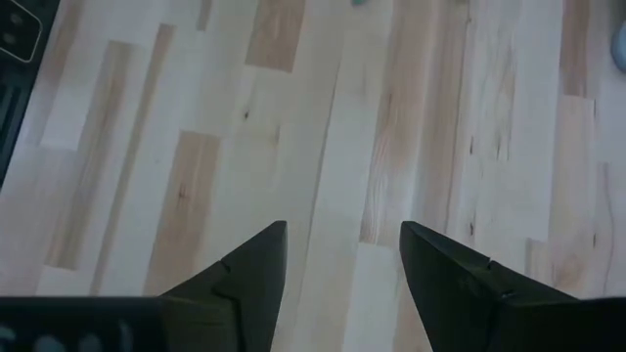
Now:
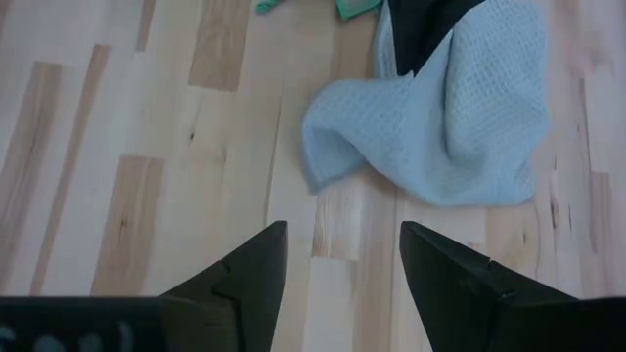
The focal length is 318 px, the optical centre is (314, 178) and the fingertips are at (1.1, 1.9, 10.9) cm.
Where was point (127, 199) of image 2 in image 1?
[185, 173]
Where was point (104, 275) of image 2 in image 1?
[163, 243]
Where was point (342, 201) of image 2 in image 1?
[394, 182]
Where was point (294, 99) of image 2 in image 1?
[350, 80]
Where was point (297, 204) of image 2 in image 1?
[348, 184]
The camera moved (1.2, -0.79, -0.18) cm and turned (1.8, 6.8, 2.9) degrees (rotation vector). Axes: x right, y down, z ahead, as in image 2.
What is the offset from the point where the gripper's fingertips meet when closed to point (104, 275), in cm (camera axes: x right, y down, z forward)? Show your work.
Same point in image 1: (163, 243)
Lens distortion: small, but the shift is too small to rely on once the turn is undone
Estimated depth ≈ 25.9 cm
Right of the camera ≈ -17.4 cm
Down from the camera ≈ 8.0 cm
From the fingertips = (right, down, depth) - fingertips = (-17.4, 8.0, 25.9) - (1.1, 1.9, 10.9) = (-18.5, 6.1, 15.0) cm
If I closed now, would that point be between the fingertips? no
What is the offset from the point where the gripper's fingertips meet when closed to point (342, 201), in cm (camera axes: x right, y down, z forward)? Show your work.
Same point in image 1: (394, 182)
Lens distortion: small
Without the rotation = (394, 182) rotated by (-1.8, -6.8, -2.9) degrees = (355, 189)
Disparity in x = 355 - 342 = 13 px
Pixels from centre = 355 - 314 = 41 px
Depth = (focal length * move right - pixels from centre * move ahead) / disparity = (318 * 1.2 - 41 * (-0.18)) / 13 = (381.6 - (-7.38)) / 13 = 388.98 / 13 = 29.9 cm
Right of the camera = (x - centre x) * depth / focal length = (342 - 314) * 29.9 / 318 = 2.6 cm
Down from the camera = (y - centre y) * depth / focal length = (201 - 178) * 29.9 / 318 = 2.2 cm
From the fingertips = (right, down, depth) - fingertips = (2.6, 2.2, 29.9) - (1.1, 1.9, 10.9) = (1.5, 0.3, 19.0) cm
If I closed now, would that point be between the fingertips? no
